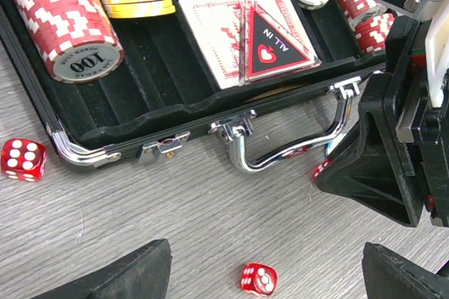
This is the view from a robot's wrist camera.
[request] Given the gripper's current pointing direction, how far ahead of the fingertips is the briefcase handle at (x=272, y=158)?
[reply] ~11.1cm
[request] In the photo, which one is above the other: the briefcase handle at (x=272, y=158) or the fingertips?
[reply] The briefcase handle at (x=272, y=158)
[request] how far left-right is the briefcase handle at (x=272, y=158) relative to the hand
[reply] Right by 0.4cm
